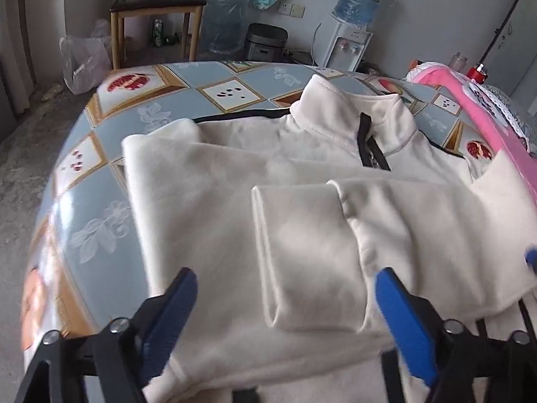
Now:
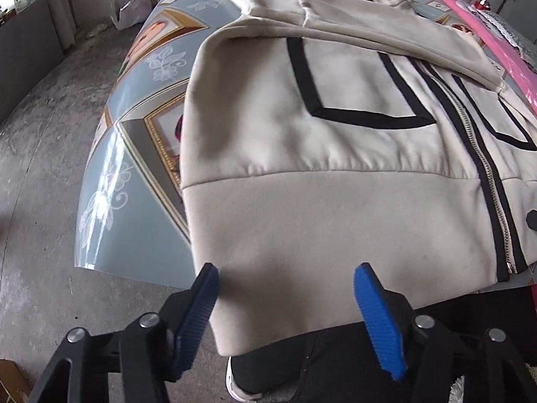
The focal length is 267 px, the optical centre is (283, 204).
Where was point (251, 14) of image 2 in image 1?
hidden
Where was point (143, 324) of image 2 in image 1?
on the gripper
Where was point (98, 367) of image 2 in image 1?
on the gripper
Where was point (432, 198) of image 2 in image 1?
out of view
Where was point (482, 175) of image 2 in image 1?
out of view
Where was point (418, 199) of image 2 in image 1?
out of view
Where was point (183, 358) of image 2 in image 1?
on the gripper
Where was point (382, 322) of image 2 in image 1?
on the gripper
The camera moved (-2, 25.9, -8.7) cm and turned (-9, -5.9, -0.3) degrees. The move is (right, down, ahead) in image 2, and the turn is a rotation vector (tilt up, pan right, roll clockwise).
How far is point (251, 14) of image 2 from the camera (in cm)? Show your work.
Same point in image 1: hidden, so can't triangulate
Depth ≈ 22.4 cm
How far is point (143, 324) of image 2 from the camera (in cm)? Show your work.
Same point in image 1: it moves with the camera, so can't triangulate
Depth ≈ 6.8 cm
